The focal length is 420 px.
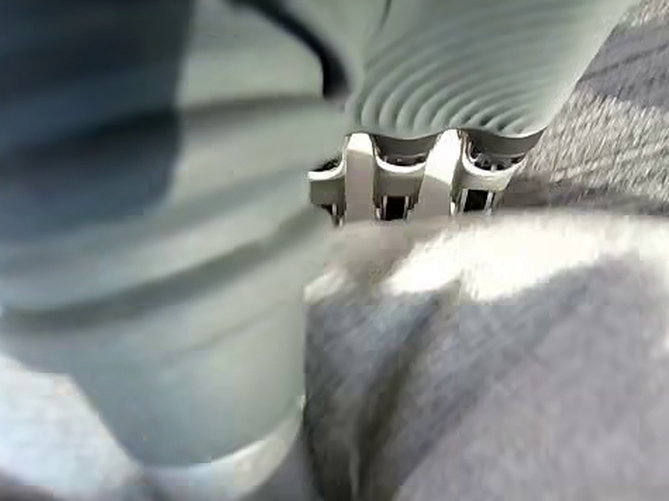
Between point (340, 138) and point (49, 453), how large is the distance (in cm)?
7.6

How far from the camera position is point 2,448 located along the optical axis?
0.243 ft

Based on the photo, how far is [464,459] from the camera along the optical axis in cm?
11.0

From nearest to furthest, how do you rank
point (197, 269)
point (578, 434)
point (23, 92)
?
point (23, 92)
point (197, 269)
point (578, 434)

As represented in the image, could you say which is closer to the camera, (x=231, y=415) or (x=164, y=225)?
(x=164, y=225)

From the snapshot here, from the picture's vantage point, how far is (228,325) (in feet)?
0.23

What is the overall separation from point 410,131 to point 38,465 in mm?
101

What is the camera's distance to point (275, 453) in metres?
0.09

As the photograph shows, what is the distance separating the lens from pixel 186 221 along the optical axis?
0.06m

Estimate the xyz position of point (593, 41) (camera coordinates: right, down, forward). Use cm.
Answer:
(5.4, -4.3, 9.1)

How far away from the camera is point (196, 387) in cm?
7.1

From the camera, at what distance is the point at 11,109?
1.64 inches

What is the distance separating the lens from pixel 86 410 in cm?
7.7

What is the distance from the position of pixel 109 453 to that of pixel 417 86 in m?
0.09

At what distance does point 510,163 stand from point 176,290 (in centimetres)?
10.5

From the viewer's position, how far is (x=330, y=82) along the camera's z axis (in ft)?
0.22

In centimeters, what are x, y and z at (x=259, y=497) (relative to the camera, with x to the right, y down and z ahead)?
(-1.5, 5.1, 8.4)

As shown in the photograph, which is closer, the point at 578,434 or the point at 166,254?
the point at 166,254

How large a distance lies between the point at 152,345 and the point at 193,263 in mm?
14

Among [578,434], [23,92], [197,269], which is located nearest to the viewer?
[23,92]

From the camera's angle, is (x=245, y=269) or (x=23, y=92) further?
(x=245, y=269)

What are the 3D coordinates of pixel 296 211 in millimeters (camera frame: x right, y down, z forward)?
(-6, -6, 71)

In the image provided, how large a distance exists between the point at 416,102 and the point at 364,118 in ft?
0.04
